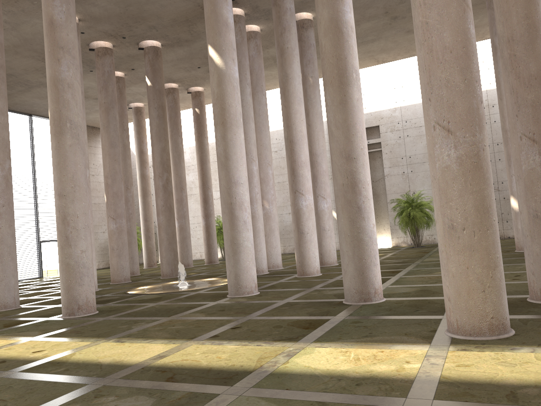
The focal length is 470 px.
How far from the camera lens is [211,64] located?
12768 mm

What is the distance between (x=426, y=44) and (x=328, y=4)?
4.03m

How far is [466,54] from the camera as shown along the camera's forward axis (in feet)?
20.6

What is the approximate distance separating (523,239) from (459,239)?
287 centimetres

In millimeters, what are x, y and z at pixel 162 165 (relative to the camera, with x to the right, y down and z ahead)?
(-4718, -1634, 20558)

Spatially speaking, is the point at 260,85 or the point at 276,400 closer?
the point at 276,400

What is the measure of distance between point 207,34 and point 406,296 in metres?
8.59

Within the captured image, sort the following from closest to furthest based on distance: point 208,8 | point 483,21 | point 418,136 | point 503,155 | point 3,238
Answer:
point 208,8 → point 3,238 → point 483,21 → point 503,155 → point 418,136

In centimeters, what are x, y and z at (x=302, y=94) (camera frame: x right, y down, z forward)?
(110, -373, 1618)

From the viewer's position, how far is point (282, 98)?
16.1m

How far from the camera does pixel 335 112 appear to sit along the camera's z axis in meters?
9.78

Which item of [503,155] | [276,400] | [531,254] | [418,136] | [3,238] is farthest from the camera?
[418,136]

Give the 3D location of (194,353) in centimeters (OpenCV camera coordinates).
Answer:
(-108, 216, 670)

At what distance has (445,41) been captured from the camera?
6315 mm

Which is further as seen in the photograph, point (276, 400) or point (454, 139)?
point (454, 139)

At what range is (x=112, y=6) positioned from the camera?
1751cm

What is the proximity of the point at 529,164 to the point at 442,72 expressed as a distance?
9.67 feet

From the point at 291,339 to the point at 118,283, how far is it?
14.6 meters

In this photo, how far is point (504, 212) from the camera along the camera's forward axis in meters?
25.4

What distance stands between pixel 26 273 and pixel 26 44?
14930 mm

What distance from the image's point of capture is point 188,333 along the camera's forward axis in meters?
8.18

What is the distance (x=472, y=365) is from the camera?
16.7 ft

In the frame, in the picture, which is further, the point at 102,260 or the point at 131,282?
the point at 102,260
